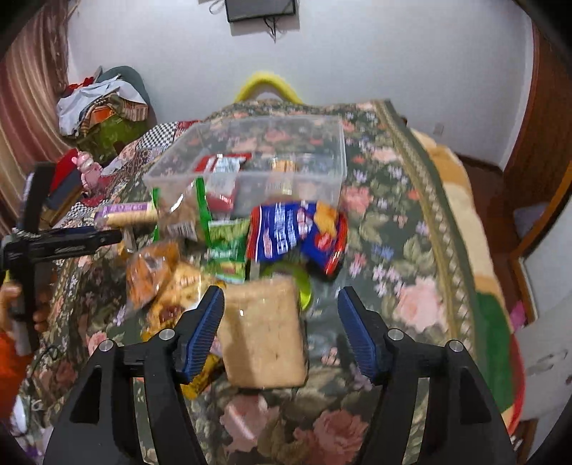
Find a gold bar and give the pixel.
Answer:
(282, 168)

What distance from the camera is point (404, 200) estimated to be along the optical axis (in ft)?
0.863

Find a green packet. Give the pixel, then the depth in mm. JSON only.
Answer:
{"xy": [229, 247], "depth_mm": 217}

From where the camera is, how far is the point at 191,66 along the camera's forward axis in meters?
1.062

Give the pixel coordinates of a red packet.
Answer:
(218, 166)

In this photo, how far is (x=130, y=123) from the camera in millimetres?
1155

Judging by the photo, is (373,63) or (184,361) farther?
(373,63)

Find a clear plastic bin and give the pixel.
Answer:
[250, 157]

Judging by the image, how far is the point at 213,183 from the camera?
0.239 meters

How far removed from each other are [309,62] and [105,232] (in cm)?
139.4

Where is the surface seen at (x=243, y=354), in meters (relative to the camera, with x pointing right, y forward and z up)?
(-0.024, 0.132, -0.078)

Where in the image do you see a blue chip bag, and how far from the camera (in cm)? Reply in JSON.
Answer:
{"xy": [292, 233], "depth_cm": 19.4}

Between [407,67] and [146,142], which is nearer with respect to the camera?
[146,142]

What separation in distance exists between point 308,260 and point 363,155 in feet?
0.808

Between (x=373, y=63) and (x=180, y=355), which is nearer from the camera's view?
(x=180, y=355)

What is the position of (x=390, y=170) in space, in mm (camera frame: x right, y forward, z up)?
(175, 309, 106)

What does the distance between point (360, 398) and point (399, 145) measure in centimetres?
41.9

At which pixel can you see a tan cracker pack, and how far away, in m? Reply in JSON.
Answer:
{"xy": [265, 333], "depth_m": 0.131}

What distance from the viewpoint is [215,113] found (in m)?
0.571

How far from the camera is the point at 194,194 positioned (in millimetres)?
234

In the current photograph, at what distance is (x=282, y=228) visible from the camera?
0.203 metres

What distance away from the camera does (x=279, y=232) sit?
0.658ft

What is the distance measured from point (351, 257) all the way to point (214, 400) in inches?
7.23
